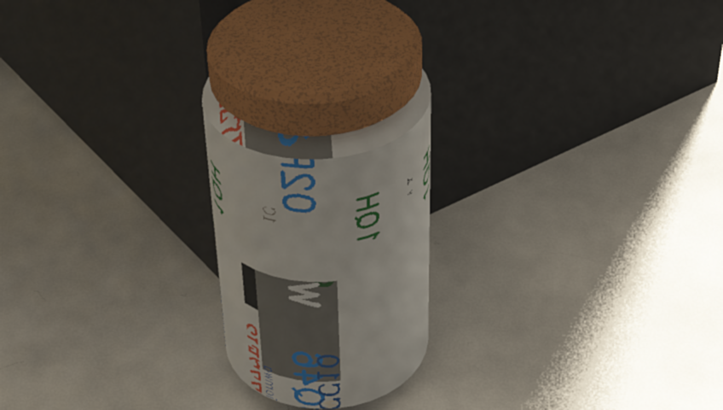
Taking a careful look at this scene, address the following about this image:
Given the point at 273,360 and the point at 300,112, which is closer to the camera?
the point at 300,112

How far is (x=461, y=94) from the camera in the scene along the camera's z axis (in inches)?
23.75

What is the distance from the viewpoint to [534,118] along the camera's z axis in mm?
637

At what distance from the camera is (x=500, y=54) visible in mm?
605

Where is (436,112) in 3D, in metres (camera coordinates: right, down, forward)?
(0.029, -0.035, 0.600)

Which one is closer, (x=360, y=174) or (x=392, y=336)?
(x=360, y=174)

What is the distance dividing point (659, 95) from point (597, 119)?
0.036 metres

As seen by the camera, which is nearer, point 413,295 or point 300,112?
point 300,112

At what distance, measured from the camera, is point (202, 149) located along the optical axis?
1.842 feet

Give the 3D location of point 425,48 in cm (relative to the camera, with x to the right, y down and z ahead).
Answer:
(2.3, -5.8, 57.8)

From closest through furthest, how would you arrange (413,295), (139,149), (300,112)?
(300,112) < (413,295) < (139,149)

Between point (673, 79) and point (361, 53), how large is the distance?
24.1 centimetres

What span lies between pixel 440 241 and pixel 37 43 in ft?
0.645

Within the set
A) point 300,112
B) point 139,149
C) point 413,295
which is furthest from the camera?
point 139,149

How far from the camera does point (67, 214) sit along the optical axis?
2.074 ft

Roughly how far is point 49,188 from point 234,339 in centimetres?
14.7

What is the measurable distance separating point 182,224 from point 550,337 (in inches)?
5.83

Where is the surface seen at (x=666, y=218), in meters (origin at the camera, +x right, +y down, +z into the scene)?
(0.121, 0.005, 0.624)

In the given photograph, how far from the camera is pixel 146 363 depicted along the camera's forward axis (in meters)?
0.563

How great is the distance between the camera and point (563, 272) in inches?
23.56

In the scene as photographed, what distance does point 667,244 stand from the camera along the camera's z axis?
0.611 meters

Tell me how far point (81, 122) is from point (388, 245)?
0.209 metres

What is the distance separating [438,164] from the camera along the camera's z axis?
616mm
